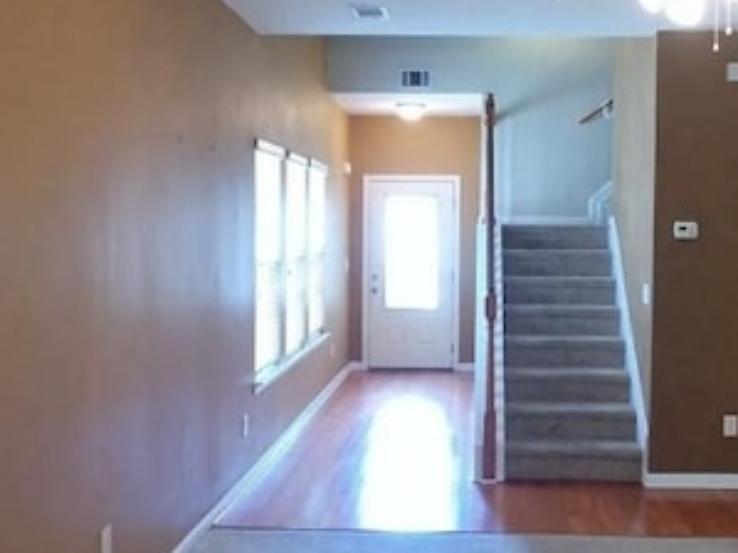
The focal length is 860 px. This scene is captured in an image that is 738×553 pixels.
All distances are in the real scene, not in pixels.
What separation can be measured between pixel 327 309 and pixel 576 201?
2.56 m

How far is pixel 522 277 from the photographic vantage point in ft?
20.5

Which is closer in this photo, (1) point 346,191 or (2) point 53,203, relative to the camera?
(2) point 53,203

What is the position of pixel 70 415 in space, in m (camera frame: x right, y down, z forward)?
(-0.95, 0.44, 2.87)

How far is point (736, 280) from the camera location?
4.78 m

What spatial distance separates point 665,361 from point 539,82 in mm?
3655

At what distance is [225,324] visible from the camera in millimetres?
4532

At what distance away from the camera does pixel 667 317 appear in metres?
4.84

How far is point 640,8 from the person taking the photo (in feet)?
13.7

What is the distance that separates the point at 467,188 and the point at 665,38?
4.08 metres

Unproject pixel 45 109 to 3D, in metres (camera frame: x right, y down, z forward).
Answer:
(-0.96, -0.51, 2.65)

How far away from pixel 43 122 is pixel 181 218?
1245 mm

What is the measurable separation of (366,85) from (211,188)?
10.7ft

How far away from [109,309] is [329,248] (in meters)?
4.66

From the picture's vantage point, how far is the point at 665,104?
477 centimetres

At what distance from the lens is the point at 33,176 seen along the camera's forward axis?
2.58 m

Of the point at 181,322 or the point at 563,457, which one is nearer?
the point at 181,322

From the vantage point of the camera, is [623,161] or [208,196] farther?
[623,161]

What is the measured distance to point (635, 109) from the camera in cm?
537

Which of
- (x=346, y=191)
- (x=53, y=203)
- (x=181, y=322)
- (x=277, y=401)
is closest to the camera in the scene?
(x=53, y=203)

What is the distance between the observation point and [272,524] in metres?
4.38

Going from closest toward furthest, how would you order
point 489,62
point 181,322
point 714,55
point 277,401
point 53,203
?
point 53,203 < point 181,322 < point 714,55 < point 277,401 < point 489,62

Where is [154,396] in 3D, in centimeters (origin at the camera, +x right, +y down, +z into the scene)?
(-86, 48, 359)
